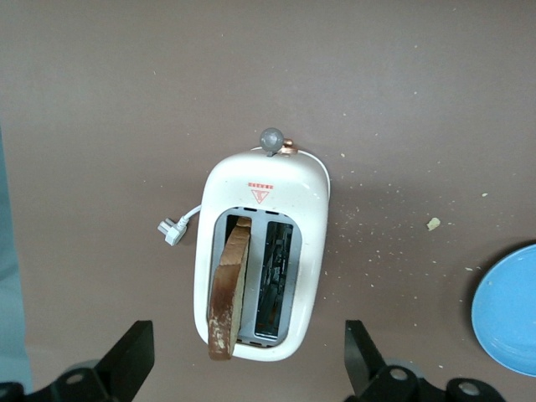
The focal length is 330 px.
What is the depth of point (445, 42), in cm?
40.2
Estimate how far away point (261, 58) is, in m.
0.438
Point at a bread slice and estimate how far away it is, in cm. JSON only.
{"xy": [228, 284], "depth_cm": 26.5}
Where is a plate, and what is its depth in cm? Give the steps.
Location: (503, 314)
Opposite edges: (503, 259), (503, 365)
Size in the image = 365 - 259 = 106 px
Actual size ≈ 15.2 cm
Distance from the camera = focal length × actual size / size in the image = 330 × 15.2 / 106 = 47.3 cm
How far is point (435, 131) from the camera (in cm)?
42.4
